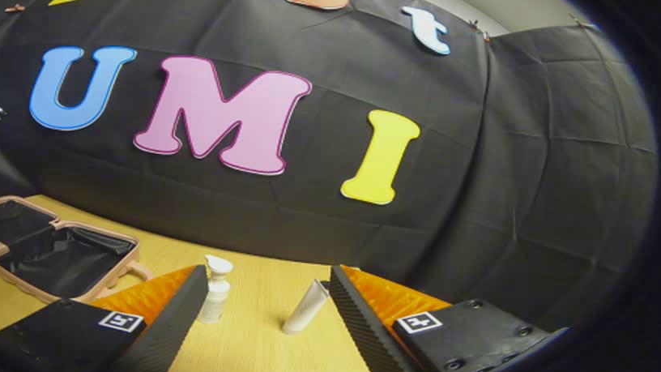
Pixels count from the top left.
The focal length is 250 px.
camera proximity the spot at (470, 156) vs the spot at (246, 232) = the spot at (246, 232)
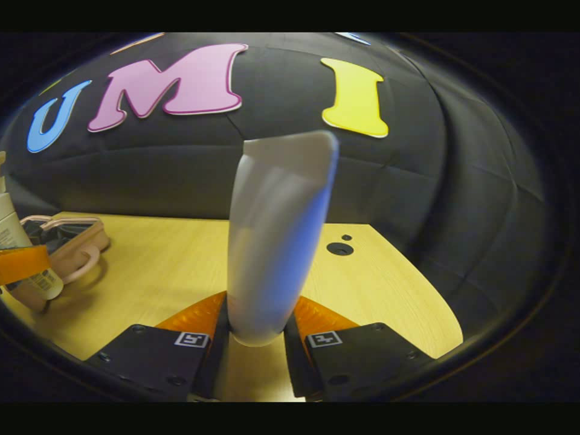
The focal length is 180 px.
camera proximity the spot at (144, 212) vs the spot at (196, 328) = the spot at (196, 328)
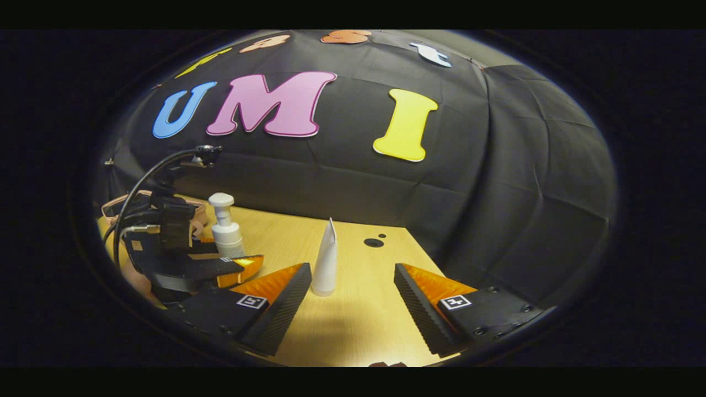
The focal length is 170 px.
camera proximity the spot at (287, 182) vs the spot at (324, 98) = the spot at (324, 98)
